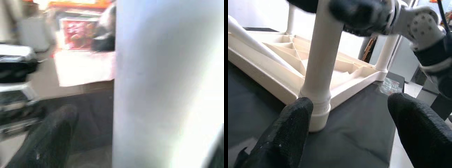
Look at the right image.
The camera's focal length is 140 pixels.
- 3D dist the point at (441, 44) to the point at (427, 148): 0.24m.
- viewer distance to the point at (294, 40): 0.51m.
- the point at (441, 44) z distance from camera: 0.24m.
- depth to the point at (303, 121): 0.08m.
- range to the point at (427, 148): 0.06m.
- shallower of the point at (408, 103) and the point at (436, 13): The point at (408, 103).
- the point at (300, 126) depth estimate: 0.07m.
